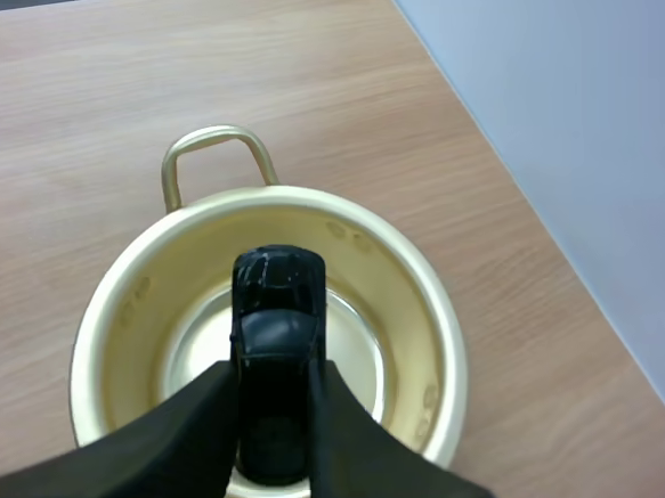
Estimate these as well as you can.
[INFO] the loop handle located at (x=213, y=133) distance from viewpoint: 216 mm
[INFO] front-most of point (x=88, y=456), the car located at (x=282, y=300): point (x=88, y=456)
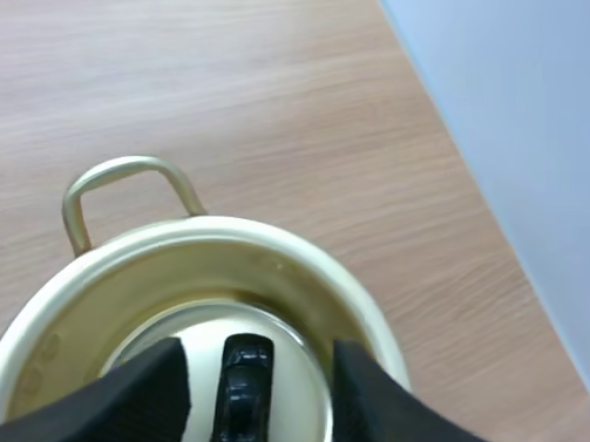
[INFO] point (x=305, y=141) distance from viewpoint: 313 mm
